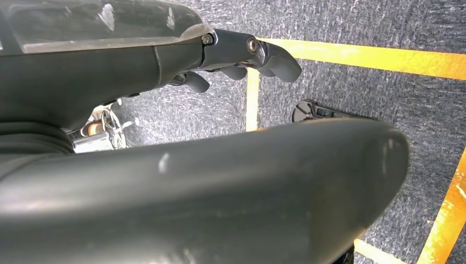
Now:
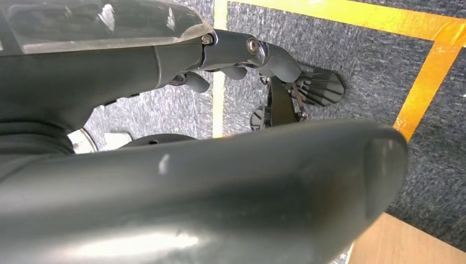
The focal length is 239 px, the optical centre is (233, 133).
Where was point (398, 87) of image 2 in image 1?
[453, 134]
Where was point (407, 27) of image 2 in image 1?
[454, 70]
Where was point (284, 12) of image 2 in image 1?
[316, 62]
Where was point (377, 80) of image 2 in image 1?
[425, 126]
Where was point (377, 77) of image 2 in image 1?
[425, 124]
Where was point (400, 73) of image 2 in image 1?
[453, 119]
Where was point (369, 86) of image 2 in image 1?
[416, 133]
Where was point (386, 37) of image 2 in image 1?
[430, 81]
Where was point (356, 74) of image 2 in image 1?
[399, 120]
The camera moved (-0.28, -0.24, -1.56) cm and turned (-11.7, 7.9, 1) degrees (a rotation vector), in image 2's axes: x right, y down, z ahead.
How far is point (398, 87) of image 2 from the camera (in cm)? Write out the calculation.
Same point in image 1: (453, 134)
Lens distortion: small
Corrected for the turn = (453, 134) rotated by (11.7, -7.9, -1) degrees = (402, 84)
Disparity in x = 402 − 398 = 4 px, too small to triangulate
Depth by eye ≈ 48.2 cm
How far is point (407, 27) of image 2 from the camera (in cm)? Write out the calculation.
Same point in image 1: (454, 70)
Lens distortion: small
Corrected for the turn = (454, 70) rotated by (11.7, -7.9, -1) degrees = (411, 21)
Disparity in y = 21 − 27 = -6 px, too small to triangulate
Depth by eye ≈ 42.8 cm
